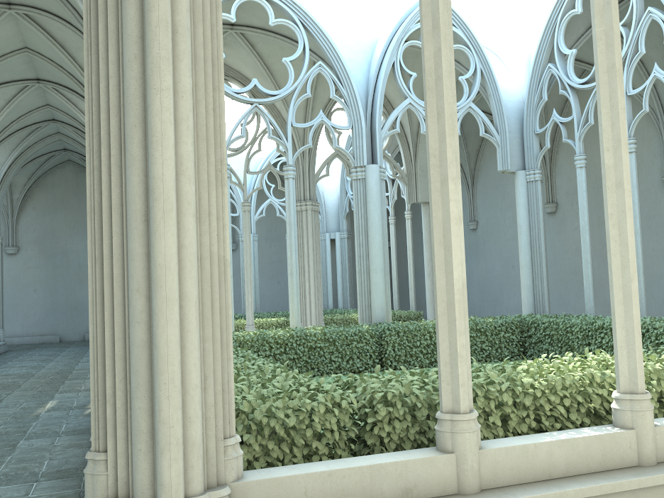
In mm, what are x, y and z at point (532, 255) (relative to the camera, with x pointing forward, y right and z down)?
(13751, 4372, 133)

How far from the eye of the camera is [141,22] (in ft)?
10.1

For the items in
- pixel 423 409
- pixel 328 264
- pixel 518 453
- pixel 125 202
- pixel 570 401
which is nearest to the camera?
pixel 125 202

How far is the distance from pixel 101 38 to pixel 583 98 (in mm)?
17715

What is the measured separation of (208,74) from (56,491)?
378cm

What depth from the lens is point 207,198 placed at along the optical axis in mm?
3213

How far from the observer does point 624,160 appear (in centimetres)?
412

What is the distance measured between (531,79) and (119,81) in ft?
40.2

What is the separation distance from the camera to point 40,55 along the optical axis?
15.3 meters

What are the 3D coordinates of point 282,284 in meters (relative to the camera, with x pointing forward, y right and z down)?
(29.77, -2.34, 1.67)

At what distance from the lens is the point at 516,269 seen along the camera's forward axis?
2159 centimetres

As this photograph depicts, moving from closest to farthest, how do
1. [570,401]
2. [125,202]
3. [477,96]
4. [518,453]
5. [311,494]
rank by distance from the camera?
1. [125,202]
2. [311,494]
3. [518,453]
4. [570,401]
5. [477,96]

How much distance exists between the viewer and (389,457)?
139 inches

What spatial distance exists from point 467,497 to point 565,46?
38.1 feet

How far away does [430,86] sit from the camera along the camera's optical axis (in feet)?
12.4

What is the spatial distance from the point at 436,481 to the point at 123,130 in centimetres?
252

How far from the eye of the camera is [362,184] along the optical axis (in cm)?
1267

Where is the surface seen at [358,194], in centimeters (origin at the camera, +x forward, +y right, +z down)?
(1266, 53, -110)

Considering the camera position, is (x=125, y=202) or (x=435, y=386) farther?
(x=435, y=386)

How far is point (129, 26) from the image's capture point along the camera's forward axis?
3.07 meters

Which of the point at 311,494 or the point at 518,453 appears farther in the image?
the point at 518,453

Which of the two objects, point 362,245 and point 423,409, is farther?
point 362,245

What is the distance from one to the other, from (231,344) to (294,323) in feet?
28.9
